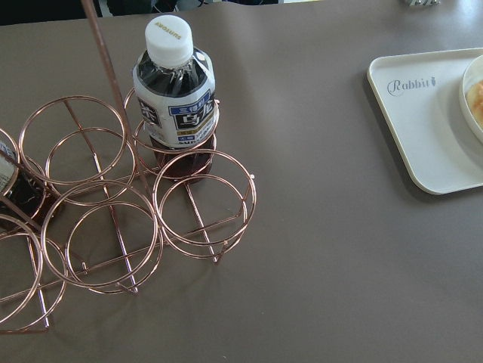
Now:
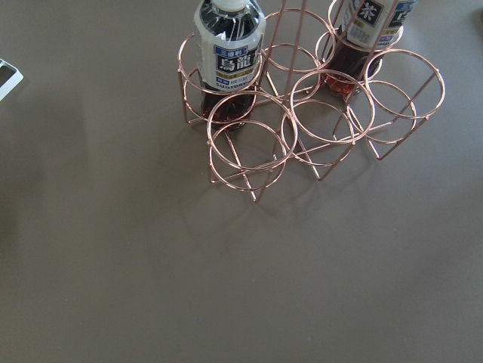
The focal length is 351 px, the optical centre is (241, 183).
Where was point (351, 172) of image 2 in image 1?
[181, 281]
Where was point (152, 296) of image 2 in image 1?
out of view
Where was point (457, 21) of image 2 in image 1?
[333, 87]
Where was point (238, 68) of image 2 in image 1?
out of view
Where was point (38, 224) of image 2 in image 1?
out of view
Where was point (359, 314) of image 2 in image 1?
out of view
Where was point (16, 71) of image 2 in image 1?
out of view
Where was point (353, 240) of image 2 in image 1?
out of view
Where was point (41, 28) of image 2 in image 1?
out of view
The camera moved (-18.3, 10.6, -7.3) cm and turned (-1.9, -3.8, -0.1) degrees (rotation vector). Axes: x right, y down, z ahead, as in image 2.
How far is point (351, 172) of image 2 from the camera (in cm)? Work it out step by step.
Match in image 1: (181, 281)
Lens distortion: small
With the camera's turn undone = (181, 281) rotated by (1.9, 3.8, 0.1) degrees = (205, 268)
Disparity in x = 205 - 351 = -146 px
Pixels from centre = 205 - 241 = -36 px
Depth = (focal length * move right - pixels from centre * move ahead) / disparity = (351 * (-18.3) - (-36) * (-7.3)) / (-146) = (-6423.3 - 262.8) / (-146) = -6686.1 / (-146) = 45.8 cm
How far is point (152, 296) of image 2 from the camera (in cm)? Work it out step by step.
Match in image 1: out of view, so can't triangulate
Depth: about 38.8 cm
